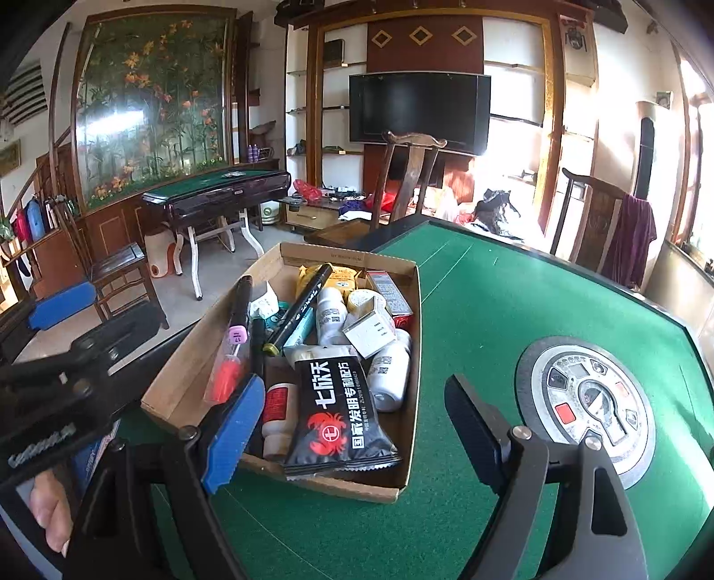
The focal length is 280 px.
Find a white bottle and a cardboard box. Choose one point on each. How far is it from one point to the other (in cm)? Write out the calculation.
White bottle: pixel (388, 373), depth ~ 20.6 cm
Cardboard box: pixel (172, 399), depth ~ 19.1 cm
Gap in the image plane ~ 18.8 cm
Depth gap = 20.6 - 19.1 = 1.5 cm
Distance = sqrt(gap in the image plane**2 + depth gap**2) = sqrt(18.8**2 + 1.5**2) = 18.9 cm
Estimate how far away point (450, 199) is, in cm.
173.7
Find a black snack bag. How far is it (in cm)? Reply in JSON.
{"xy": [338, 432], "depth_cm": 15.2}
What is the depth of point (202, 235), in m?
1.596
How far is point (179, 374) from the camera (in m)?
0.203
